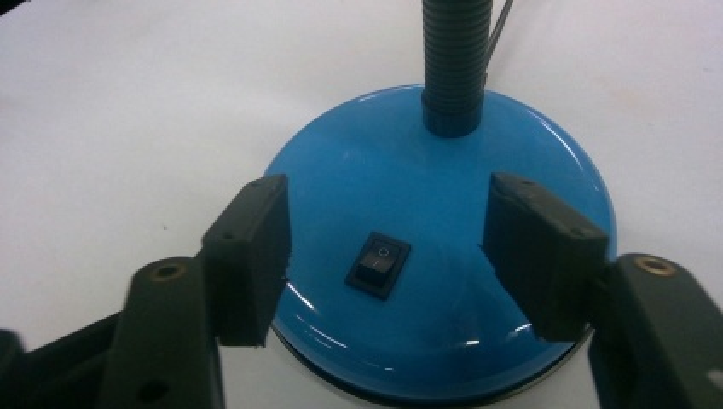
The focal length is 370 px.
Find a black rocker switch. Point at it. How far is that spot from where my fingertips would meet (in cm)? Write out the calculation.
Where the fingertips would meet: at (390, 225), depth ≈ 11.2 cm
Black rocker switch: at (375, 270), depth ≈ 11.9 cm
Forward = object depth - fingertip depth = 11.9 - 11.2 = 0.7 cm
Right of the fingertips ≈ -0.4 cm
Down from the fingertips ≈ 1.5 cm
Total distance = sqrt(forward^2 + right^2 + down^2) = sqrt(0.7^2 + (-0.4)^2 + 1.5^2) = 1.7 cm
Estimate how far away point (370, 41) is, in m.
0.247
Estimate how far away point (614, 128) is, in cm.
17.6
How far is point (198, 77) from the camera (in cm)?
25.2
